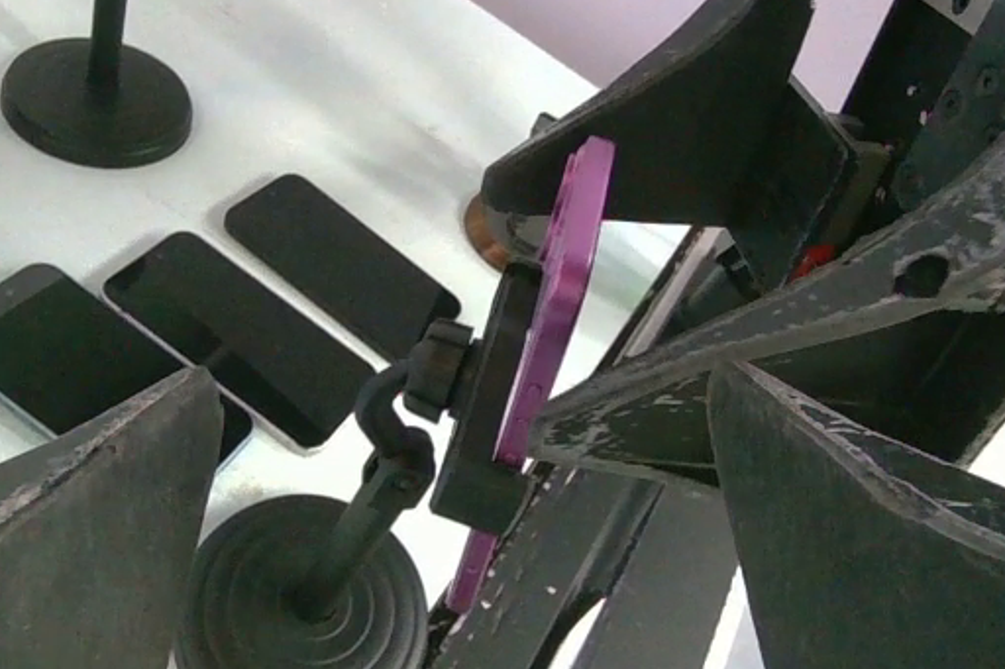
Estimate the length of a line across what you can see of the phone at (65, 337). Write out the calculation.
Physical span ≈ 7.1 cm
Opposite edges: (13, 407), (97, 296)
Span in pixels = √((97 - 13)² + (407 - 296)²) = 139 px
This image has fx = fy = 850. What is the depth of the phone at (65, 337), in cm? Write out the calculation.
Distance = focal length · physical span / span in pixels = 850 · 7.1 / 139 = 43.4 cm
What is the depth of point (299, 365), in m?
0.460
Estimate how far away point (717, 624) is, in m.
0.453
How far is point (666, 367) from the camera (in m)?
0.161
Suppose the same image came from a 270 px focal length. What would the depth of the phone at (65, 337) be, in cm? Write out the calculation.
Distance = focal length · physical span / span in pixels = 270 · 7.1 / 139 = 13.8 cm
